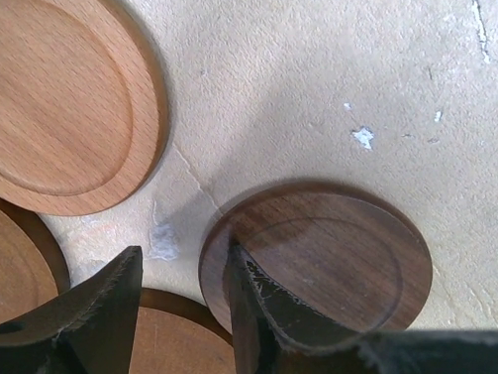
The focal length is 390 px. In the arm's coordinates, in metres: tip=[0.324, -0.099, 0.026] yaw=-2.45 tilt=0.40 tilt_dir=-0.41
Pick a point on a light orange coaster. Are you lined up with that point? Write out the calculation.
Light orange coaster: pixel (41, 88)
Where the gripper would land: (191, 237)
Gap right in the image ≈ -0.049 m
Gap up in the image ≈ 0.060 m
Image right, in the arm's axes = (cos(yaw), sin(yaw)) = (cos(-2.45), sin(-2.45)) = (-0.770, -0.638)
Image up, in the arm's axes = (-sin(yaw), cos(yaw)) = (0.638, -0.770)
Move = gap right × image right + gap up × image up = -0.049 × (-0.770, -0.638) + 0.060 × (0.638, -0.770) = (0.076, -0.015) m
Target = tip + move = (0.324, -0.099) + (0.076, -0.015) = (0.400, -0.114) m
Length of the move = √(0.076² + (-0.015)²) = 0.077 m
Lined up (within 0.02 m)? 0.077 ≥ 0.02, so no
